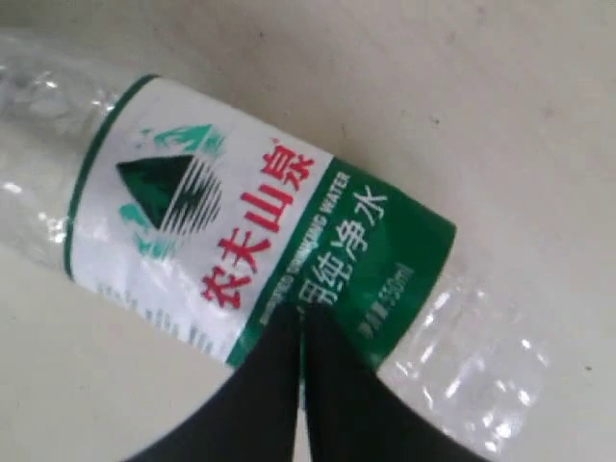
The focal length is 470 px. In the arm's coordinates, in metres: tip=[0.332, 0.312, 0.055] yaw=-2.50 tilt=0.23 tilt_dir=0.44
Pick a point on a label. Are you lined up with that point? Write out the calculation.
Label: pixel (210, 218)
Where the gripper would land: (331, 269)
Error right in the image ≈ -0.024 m
Error up in the image ≈ 0.030 m
Image right, in the arm's axes = (cos(yaw), sin(yaw)) = (cos(-2.50), sin(-2.50)) = (-0.801, -0.598)
Image up, in the arm's axes = (-sin(yaw), cos(yaw)) = (0.598, -0.801)
Move = error right * image right + error up * image up = -0.024 * (-0.801, -0.598) + 0.030 * (0.598, -0.801) = (0.037, -0.010) m
Goal = tip + move = (0.332, 0.312) + (0.037, -0.010) = (0.369, 0.302) m
Length of the move = sqrt(0.037^2 + (-0.010)^2) = 0.038 m
Lined up (within 0.02 m)? 0.038 >= 0.02, so no
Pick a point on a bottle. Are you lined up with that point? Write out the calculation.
Bottle: pixel (122, 163)
Where the gripper would land: (331, 269)
Error right in the image ≈ -0.046 m
Error up in the image ≈ 0.042 m
Image right, in the arm's axes = (cos(yaw), sin(yaw)) = (cos(-2.50), sin(-2.50)) = (-0.801, -0.598)
Image up, in the arm's axes = (-sin(yaw), cos(yaw)) = (0.598, -0.801)
Move = error right * image right + error up * image up = -0.046 * (-0.801, -0.598) + 0.042 * (0.598, -0.801) = (0.062, -0.006) m
Goal = tip + move = (0.332, 0.312) + (0.062, -0.006) = (0.394, 0.306) m
Length of the move = sqrt(0.062^2 + (-0.006)^2) = 0.062 m
Lined up (within 0.02 m)? 0.062 >= 0.02, so no
